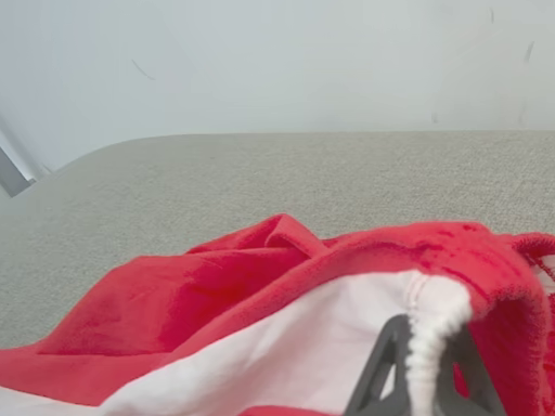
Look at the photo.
- For the log: distance between point (153, 317) and point (414, 43) in centimeters? Digits only.
= 44
- between point (416, 51) and point (18, 402) which is further from camera
= point (416, 51)
- Which is closest to the camera between point (414, 43) and point (153, 317)?
= point (153, 317)
- How far away from the viewer does point (530, 198) sit in centimeters? Digits only.
= 26
